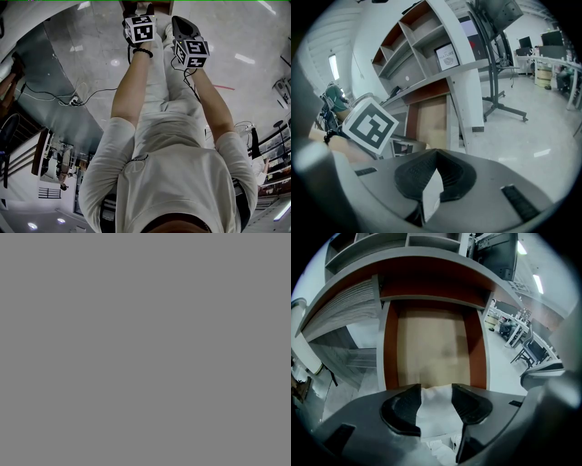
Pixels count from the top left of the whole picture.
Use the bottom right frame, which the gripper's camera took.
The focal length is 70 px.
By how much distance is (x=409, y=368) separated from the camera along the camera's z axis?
0.432 feet

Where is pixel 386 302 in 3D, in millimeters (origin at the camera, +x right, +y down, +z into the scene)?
(-81, -79, 85)

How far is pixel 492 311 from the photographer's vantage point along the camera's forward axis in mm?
1722

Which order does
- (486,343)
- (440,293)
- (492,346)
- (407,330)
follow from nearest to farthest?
(440,293), (486,343), (407,330), (492,346)

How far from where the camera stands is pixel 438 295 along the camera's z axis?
9.4cm

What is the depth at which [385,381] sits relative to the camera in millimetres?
72

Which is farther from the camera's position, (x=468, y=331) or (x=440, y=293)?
(x=468, y=331)

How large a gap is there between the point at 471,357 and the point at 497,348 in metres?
2.141

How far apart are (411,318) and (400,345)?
65 millimetres

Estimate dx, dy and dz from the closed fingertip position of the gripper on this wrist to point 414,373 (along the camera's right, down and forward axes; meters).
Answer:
(-0.051, -0.004, 0.023)

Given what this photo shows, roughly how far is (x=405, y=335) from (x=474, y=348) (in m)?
0.153

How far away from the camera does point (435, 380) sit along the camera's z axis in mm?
139

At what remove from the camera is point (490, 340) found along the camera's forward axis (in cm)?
149.3

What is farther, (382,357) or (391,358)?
(391,358)

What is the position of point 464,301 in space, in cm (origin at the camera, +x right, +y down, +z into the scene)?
(5.2, -8.7, 10.3)

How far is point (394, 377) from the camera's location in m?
0.108

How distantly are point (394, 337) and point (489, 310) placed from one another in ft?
9.558

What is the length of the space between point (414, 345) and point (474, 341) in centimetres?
13.2

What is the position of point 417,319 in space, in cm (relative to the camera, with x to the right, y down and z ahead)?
(-4.3, -6.9, 14.6)

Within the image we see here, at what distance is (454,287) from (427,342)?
0.122 metres

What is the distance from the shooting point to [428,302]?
13.7cm

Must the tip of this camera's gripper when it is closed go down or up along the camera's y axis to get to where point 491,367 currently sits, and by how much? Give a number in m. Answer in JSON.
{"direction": "down", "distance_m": 0.397}

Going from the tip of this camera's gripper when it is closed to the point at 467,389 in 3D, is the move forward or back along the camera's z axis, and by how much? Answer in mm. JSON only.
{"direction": "back", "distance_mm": 43}

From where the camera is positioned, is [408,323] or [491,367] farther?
[491,367]

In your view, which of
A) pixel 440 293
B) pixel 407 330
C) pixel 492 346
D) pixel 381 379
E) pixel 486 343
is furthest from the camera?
pixel 492 346

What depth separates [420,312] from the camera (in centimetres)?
14.9

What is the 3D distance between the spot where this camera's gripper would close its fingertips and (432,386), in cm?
4.0
